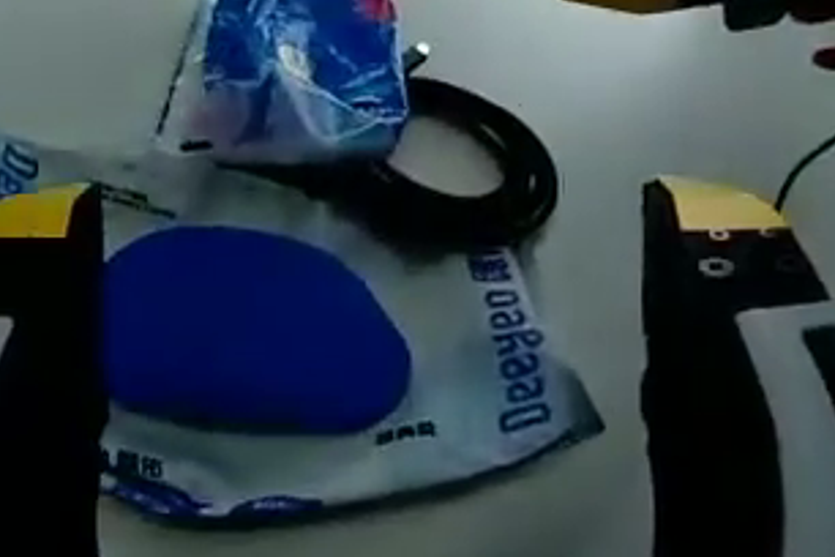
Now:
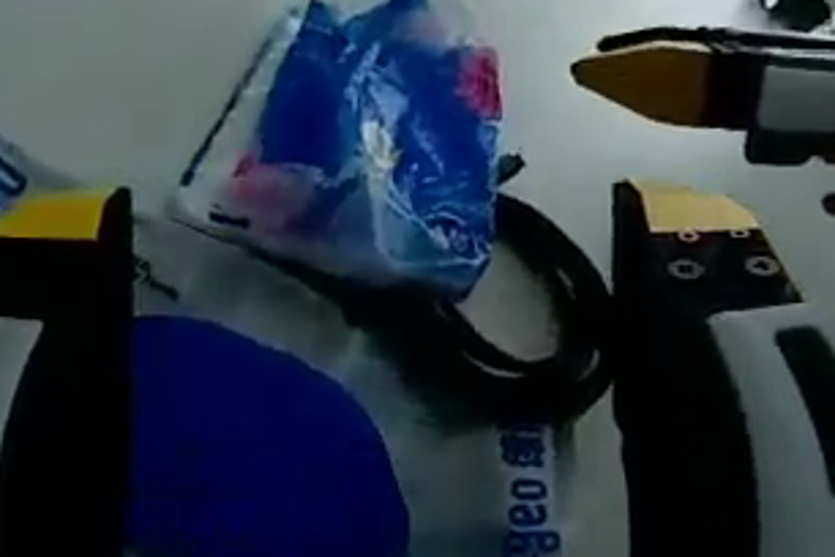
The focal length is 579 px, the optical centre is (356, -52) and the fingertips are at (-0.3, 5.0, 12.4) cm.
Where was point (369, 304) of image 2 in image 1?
[323, 181]
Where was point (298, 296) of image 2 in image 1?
[264, 188]
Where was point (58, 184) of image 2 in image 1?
[61, 161]
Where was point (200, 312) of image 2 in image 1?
[189, 220]
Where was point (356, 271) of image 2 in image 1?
[303, 157]
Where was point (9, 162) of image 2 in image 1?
[23, 153]
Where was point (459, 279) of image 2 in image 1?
[381, 138]
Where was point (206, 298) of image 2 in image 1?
[193, 209]
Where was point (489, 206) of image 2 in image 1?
[400, 83]
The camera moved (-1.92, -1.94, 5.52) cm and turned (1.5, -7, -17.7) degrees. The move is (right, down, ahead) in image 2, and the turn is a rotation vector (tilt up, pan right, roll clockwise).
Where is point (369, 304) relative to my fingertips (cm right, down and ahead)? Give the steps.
Match in image 1: (323, 181)
Lens distortion: too large to triangulate
Depth by eye: about 15.6 cm
Right of the camera: about 0.4 cm
Down from the camera: about 11.1 cm
From the fingertips = (right, down, depth) - fingertips = (0.4, 11.1, 15.6) - (-0.3, 5.0, 12.4) = (0.7, 6.1, 3.2) cm
Between the fingers? no
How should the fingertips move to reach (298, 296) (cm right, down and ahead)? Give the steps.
Match in image 1: (264, 188)
Lens distortion: too large to triangulate
Depth by eye: about 15.1 cm
Right of the camera: about -1.7 cm
Down from the camera: about 10.5 cm
From the fingertips = (right, down, depth) - fingertips = (-1.7, 10.5, 15.1) - (-0.3, 5.0, 12.4) = (-1.4, 5.5, 2.7) cm
Between the fingers? no
